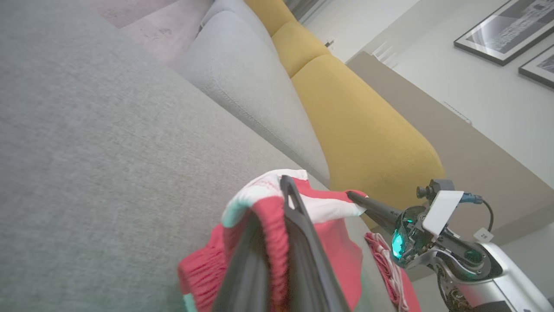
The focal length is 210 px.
Query: Quick one: depth of the spot at (87, 47)?
1. 173 mm 2. 83 mm 3. 120 mm
Result: 1. 173 mm
Query: Which is more close to camera, the spot at (244, 251) or the spot at (414, 49)?
1. the spot at (414, 49) 2. the spot at (244, 251)
Result: 2. the spot at (244, 251)
Query: Which one is closer up, the spot at (217, 32) or the spot at (301, 38)?
1. the spot at (301, 38) 2. the spot at (217, 32)
Result: 2. the spot at (217, 32)
Query: Is the distance from the camera to the spot at (49, 274) greater than the distance to the spot at (252, 139)?
1. Yes 2. No
Result: 2. No
Query: How much distance lies between the spot at (49, 274) and the spot at (244, 251), point to point?
1. 331 mm 2. 174 mm 3. 91 mm
Result: 3. 91 mm
Query: Judging from the image, how far is the spot at (252, 139) from the spot at (301, 38)?
1. 1128 mm 2. 1813 mm
Result: 2. 1813 mm
